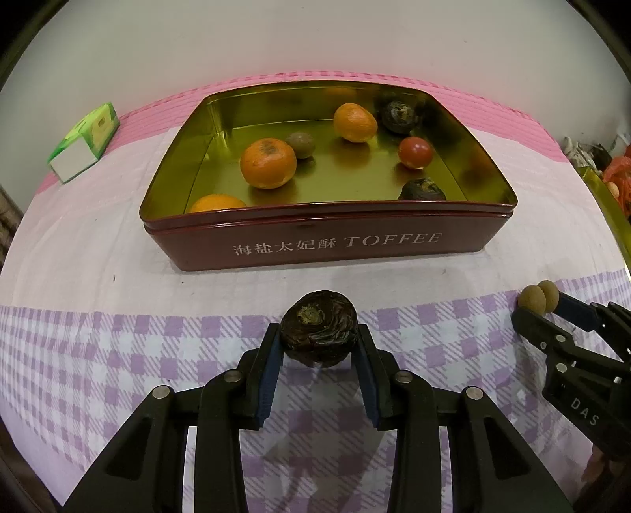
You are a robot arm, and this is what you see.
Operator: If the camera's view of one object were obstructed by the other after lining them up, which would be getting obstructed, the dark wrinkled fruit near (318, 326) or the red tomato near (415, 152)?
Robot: the red tomato
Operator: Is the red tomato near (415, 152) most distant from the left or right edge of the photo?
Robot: left
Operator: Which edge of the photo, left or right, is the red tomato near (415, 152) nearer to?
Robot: right
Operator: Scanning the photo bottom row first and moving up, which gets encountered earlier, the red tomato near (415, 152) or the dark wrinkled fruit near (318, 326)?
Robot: the dark wrinkled fruit
